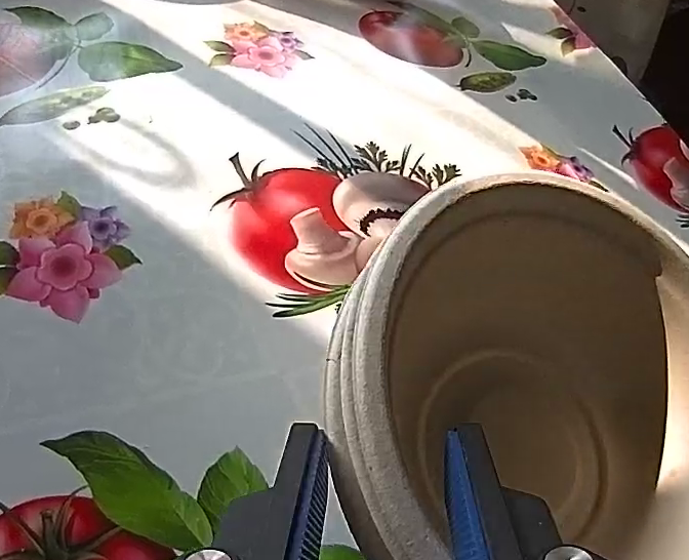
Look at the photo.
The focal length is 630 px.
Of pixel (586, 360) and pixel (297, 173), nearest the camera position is pixel (586, 360).
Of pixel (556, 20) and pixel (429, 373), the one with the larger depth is pixel (556, 20).
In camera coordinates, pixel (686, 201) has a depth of 34 cm.
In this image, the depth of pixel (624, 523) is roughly 16 cm.
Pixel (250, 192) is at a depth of 25 cm.
